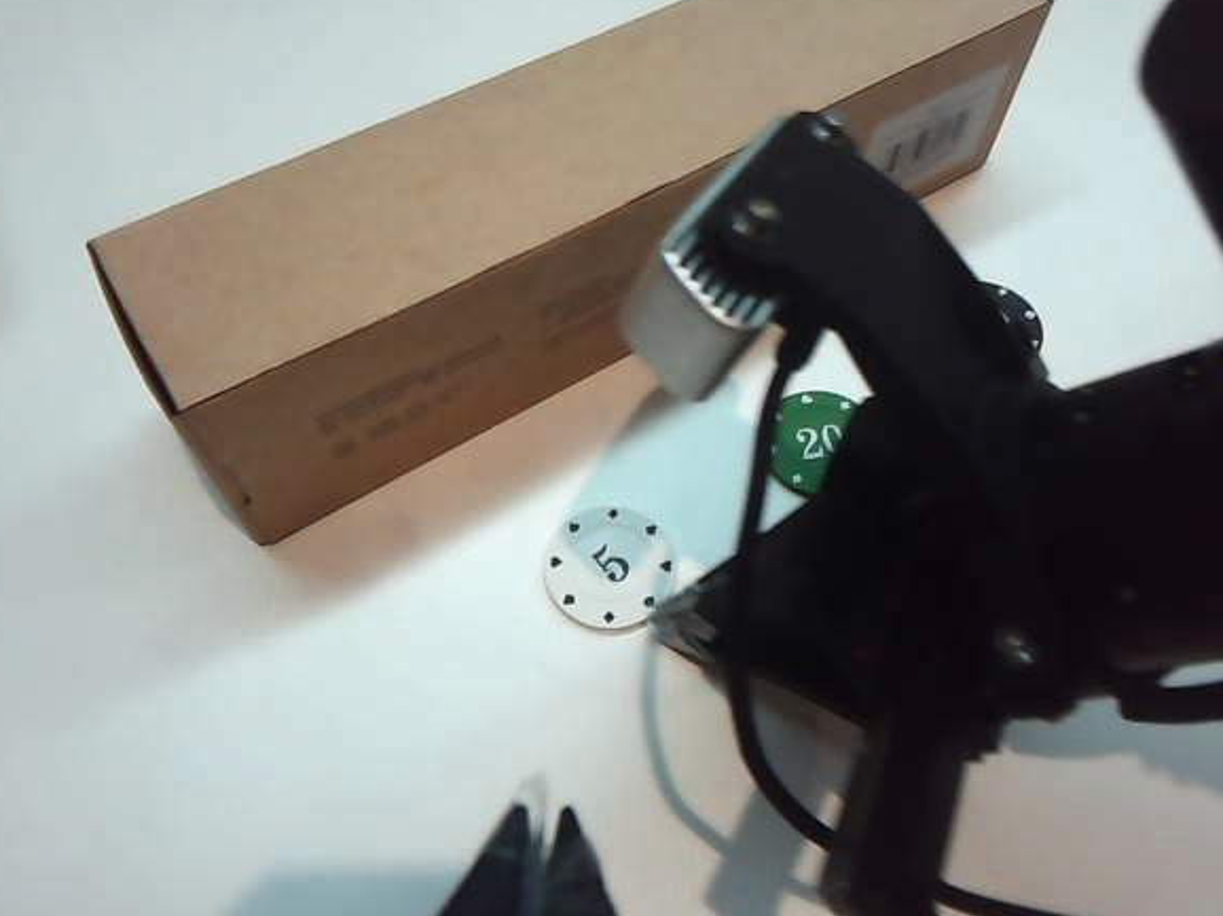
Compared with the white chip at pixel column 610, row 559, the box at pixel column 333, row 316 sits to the left in the photo.
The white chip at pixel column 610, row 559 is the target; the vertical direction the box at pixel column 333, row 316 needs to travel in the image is down.
